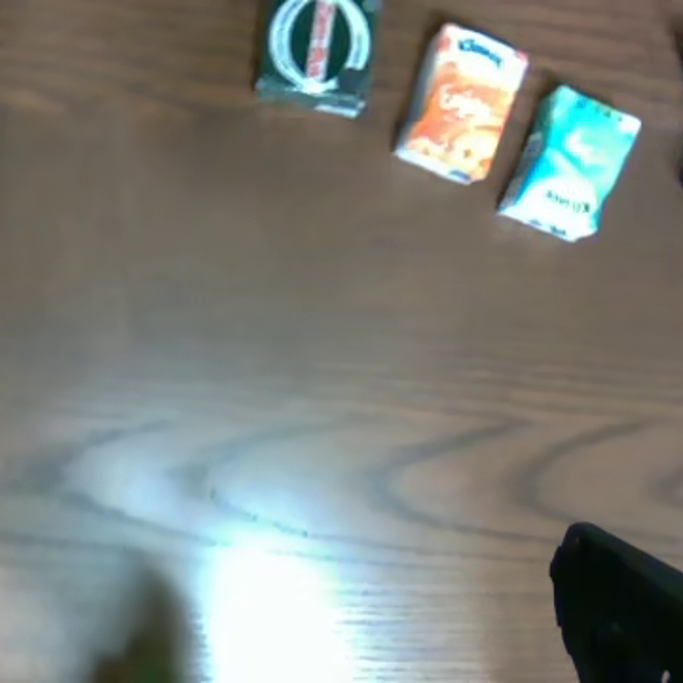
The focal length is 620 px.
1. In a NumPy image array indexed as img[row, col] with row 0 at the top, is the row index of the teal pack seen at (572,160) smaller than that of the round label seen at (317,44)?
no
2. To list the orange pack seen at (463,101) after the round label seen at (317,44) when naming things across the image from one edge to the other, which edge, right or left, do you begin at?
left
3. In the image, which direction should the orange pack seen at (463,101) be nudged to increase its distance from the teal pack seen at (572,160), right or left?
left
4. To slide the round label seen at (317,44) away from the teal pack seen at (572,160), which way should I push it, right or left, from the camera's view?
left
